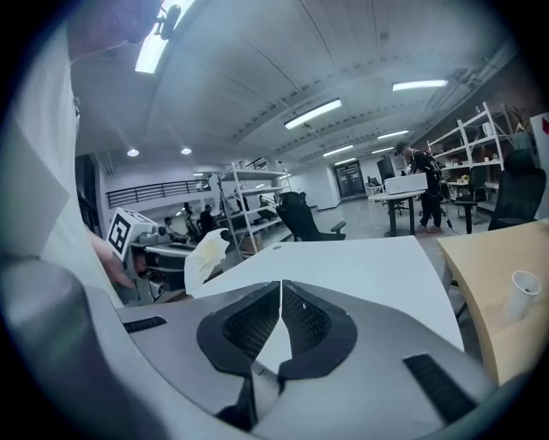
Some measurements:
I wonder if the point at x=317, y=204 is further away from the camera than the point at x=249, y=252. Return a boolean.
True
Is the camera closer to the point at x=201, y=119 than to the point at x=328, y=159? Return a boolean.
True
What depth does the camera see the point at x=195, y=141 at? Reply in plain English.
Roughly 2.48 m from the viewpoint.
What is the depth value of the point at x=273, y=249? Reply in plain English.
Looks like 0.76 m.
Compute the depth of the point at x=353, y=125 in camera coordinates. Reply in plain English.
It's roughly 2.85 m from the lens.
